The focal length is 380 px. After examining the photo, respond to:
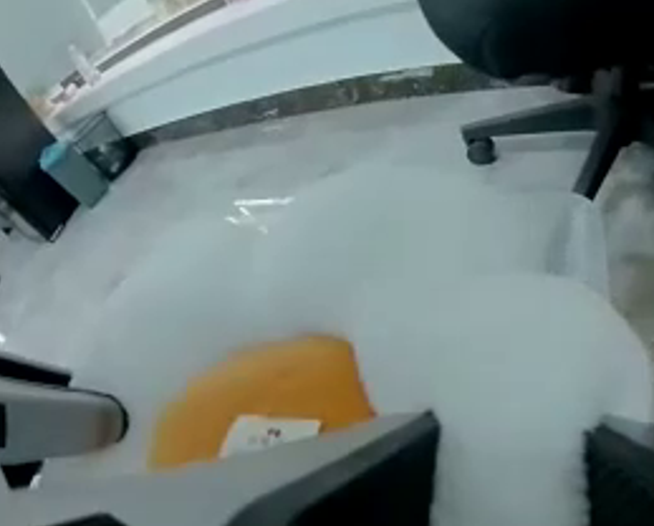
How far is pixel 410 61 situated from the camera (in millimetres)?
992

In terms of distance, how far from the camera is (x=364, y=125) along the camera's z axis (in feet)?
3.648

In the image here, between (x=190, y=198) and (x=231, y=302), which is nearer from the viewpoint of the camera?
(x=231, y=302)

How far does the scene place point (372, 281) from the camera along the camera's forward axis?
14.6 cm

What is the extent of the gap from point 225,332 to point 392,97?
1096 millimetres

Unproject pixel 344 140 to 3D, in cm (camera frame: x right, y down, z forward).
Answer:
(3.7, -35.2, 111.5)

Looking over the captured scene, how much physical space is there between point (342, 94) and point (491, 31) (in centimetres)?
101.8

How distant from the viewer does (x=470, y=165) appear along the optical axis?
0.791m

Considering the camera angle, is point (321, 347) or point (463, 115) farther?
point (463, 115)

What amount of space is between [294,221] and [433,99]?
1003mm

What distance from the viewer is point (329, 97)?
123.5 centimetres

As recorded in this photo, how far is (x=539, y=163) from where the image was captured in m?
0.685

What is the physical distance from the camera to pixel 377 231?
150mm

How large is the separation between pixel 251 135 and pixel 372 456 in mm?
1495

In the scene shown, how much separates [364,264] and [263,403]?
0.065 meters

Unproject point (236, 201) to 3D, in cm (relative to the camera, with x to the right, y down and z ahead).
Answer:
(-27.9, -18.1, 123.4)

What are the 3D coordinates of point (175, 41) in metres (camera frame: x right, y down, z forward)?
(-0.626, -0.786, 1.407)

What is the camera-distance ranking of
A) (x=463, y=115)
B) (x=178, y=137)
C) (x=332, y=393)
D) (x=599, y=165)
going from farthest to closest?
(x=178, y=137) > (x=463, y=115) > (x=599, y=165) > (x=332, y=393)

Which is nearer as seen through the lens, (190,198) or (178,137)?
(190,198)

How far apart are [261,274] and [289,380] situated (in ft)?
0.158

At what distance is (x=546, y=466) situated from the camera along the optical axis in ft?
0.243

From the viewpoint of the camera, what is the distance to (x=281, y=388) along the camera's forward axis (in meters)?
0.152

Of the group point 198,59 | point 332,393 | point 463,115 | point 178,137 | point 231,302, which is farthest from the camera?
point 178,137
